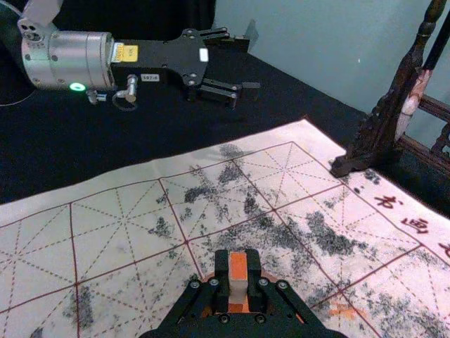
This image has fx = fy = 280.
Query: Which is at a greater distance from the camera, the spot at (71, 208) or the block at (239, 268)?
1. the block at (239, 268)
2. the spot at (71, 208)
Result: 2
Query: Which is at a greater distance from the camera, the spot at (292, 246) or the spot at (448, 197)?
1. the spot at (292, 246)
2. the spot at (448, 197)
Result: 2
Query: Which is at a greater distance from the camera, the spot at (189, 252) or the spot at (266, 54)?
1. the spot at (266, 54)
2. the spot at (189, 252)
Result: 1
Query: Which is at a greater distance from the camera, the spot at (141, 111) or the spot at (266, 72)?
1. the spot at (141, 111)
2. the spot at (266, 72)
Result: 2
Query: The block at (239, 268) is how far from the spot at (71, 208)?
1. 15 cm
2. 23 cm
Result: 2
